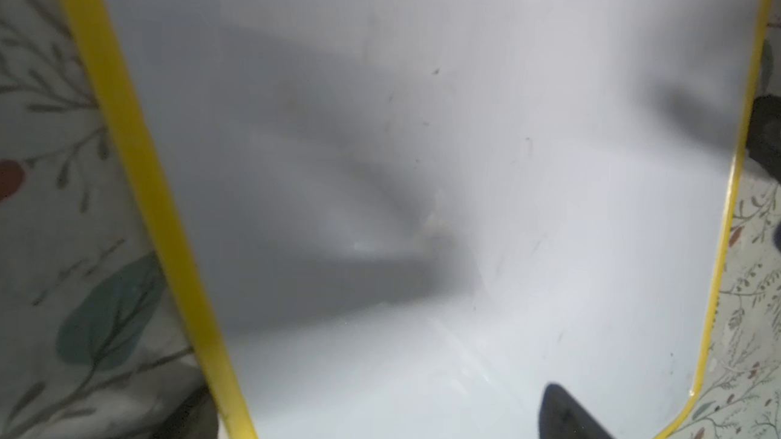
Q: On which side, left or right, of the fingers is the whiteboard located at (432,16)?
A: right
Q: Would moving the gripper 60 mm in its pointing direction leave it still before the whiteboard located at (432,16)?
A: no
